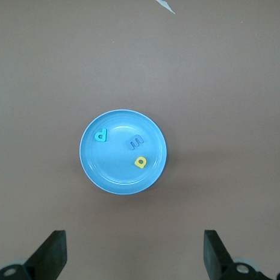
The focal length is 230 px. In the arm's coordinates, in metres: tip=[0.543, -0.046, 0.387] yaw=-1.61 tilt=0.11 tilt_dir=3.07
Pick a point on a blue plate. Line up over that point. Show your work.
Blue plate: at (119, 171)
Going straight down, the gripper lands at: (146, 141)
Gap right in the image: about -0.066 m
Gap up in the image: about -0.071 m
Image right, in the arm's axes = (cos(yaw), sin(yaw)) = (cos(-1.61), sin(-1.61)) = (-0.039, -0.999)
Image up, in the arm's axes = (-sin(yaw), cos(yaw)) = (0.999, -0.039)
Move = gap right * image right + gap up * image up = -0.066 * (-0.039, -0.999) + (-0.071) * (0.999, -0.039) = (-0.068, 0.069) m
Goal = tip + move = (0.543, -0.046) + (-0.068, 0.069) = (0.475, 0.023) m
Distance to move = sqrt((-0.068)^2 + 0.069^2) = 0.097 m
Lined up to begin with (within 0.02 m)? 0.097 >= 0.02, so no
